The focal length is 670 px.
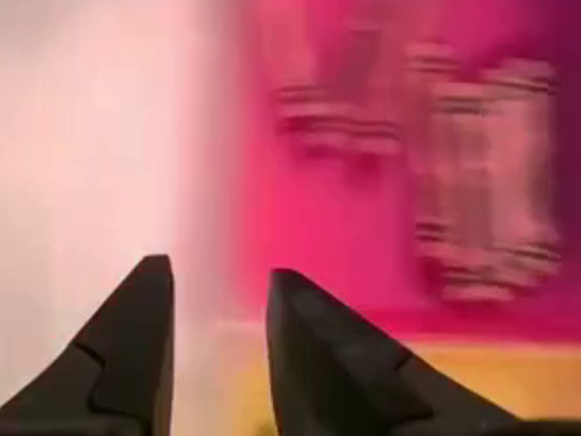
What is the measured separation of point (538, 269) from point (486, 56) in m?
0.09

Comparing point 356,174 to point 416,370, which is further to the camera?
point 356,174

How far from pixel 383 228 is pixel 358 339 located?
0.19m

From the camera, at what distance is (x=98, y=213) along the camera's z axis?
0.827ft

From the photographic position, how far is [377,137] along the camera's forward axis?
0.917ft

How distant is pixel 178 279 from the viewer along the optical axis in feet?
0.83

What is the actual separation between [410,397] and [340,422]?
13 mm

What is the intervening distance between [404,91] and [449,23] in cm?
3.6

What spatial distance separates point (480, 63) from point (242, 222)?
120 mm

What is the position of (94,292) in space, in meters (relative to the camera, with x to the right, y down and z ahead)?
(-0.074, 0.028, 0.245)

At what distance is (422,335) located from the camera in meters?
0.26

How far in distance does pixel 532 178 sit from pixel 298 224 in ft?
0.31

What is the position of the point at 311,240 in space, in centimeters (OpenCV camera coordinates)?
(0.7, 0.9, 26.6)

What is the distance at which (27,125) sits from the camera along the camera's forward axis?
254 mm

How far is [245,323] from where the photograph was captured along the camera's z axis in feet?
0.83

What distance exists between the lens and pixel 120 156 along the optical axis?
0.26 metres

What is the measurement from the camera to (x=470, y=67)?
0.961 feet

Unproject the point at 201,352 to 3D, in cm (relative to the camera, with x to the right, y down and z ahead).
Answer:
(-3.3, 4.9, 24.9)

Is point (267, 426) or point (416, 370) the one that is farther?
point (267, 426)

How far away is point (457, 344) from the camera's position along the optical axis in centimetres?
26.6
